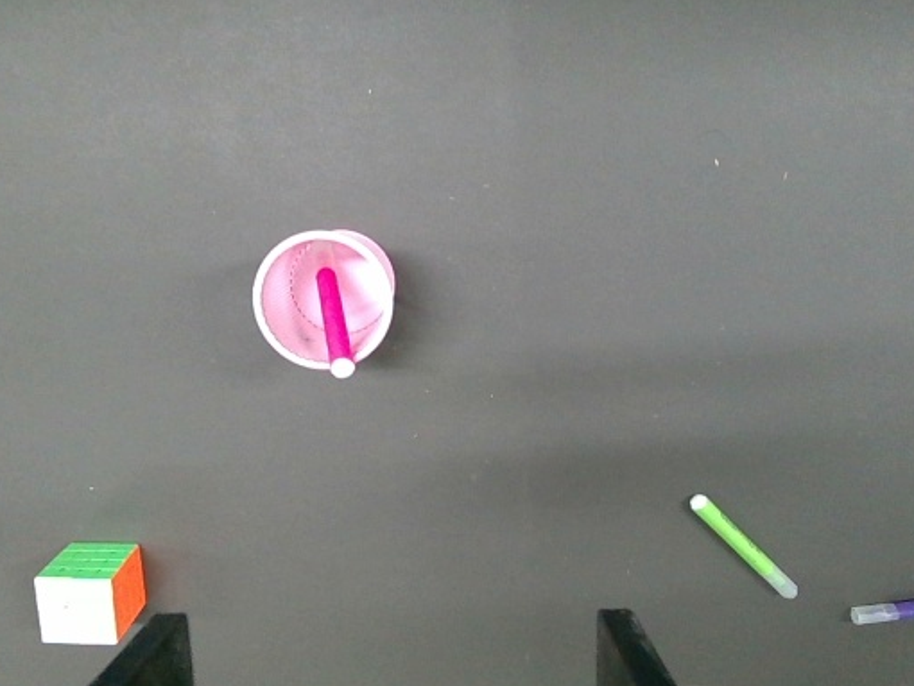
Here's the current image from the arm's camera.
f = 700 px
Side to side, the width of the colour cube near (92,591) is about 9 centimeters.
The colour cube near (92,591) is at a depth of 54 centimeters.
